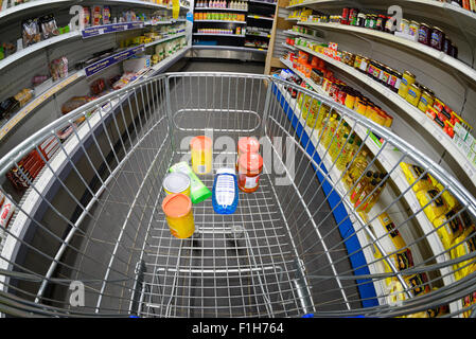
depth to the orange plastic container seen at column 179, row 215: 83.7 centimetres
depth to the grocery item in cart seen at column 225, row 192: 98.7 centimetres
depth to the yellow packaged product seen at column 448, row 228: 94.9 centimetres
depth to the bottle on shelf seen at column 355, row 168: 148.2 centimetres
